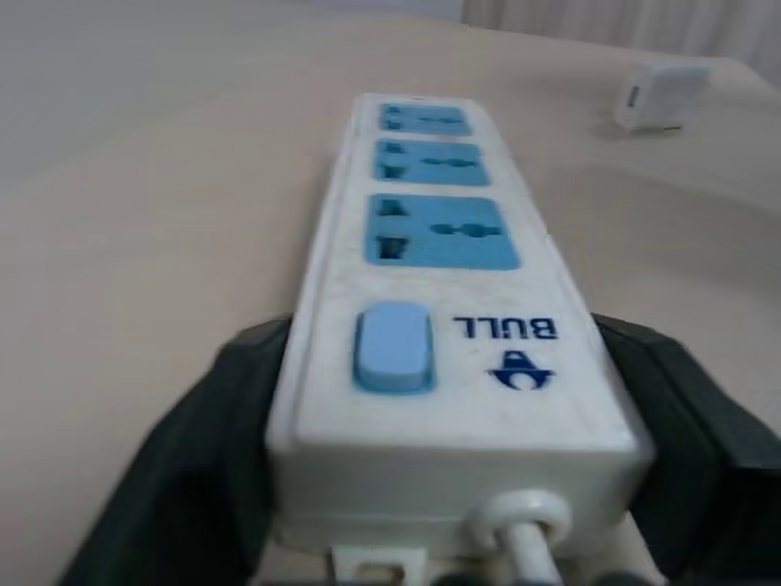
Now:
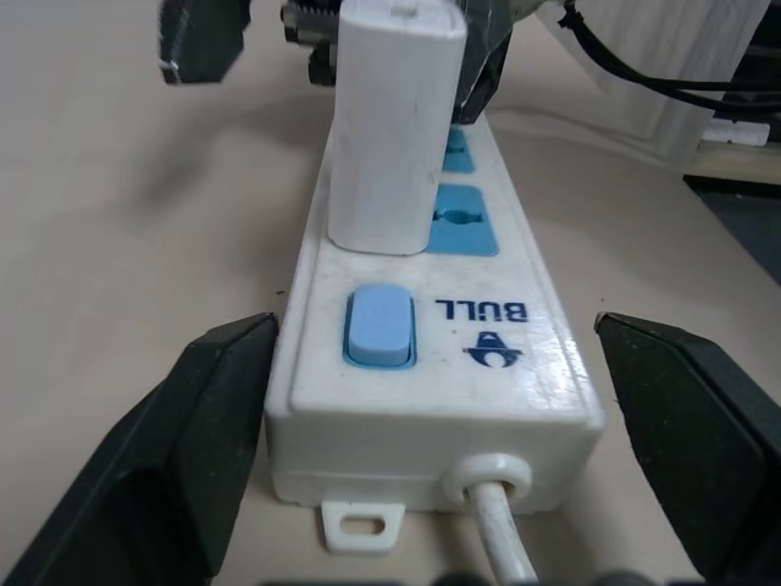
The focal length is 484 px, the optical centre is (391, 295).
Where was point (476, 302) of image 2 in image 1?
moved
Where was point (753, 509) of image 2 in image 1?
on the gripper
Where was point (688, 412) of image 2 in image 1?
on the gripper
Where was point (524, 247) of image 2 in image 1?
moved
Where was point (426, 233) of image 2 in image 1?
moved
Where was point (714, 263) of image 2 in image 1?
out of view
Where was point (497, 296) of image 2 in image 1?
moved
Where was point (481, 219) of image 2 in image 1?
moved
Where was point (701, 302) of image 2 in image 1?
out of view
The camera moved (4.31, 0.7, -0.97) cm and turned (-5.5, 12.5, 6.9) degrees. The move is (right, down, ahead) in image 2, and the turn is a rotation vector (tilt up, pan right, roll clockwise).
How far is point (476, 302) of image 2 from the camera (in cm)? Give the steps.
Same point in image 1: it moved, so can't triangulate
Depth ~ 10.0 cm
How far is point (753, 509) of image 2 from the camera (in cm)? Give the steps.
Same point in image 1: it moves with the camera, so can't triangulate
Depth ~ 6.0 cm
